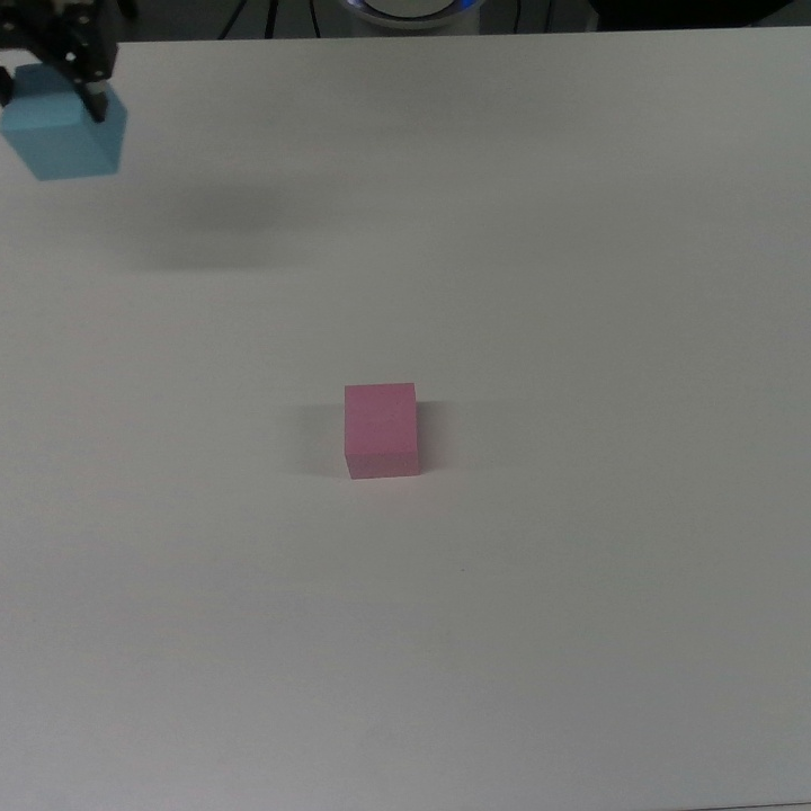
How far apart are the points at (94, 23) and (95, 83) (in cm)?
6.7
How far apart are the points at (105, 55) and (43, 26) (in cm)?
4.0
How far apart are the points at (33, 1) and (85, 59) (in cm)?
5.9
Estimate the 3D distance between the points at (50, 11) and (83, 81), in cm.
5.7
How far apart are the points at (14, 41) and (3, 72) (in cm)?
7.1
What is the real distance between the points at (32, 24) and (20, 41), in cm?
1.4
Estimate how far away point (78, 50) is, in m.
0.689
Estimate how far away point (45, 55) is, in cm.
66.2
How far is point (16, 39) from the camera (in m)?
0.647
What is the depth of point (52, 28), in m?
0.677
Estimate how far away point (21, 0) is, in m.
0.628
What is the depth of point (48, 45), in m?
0.673
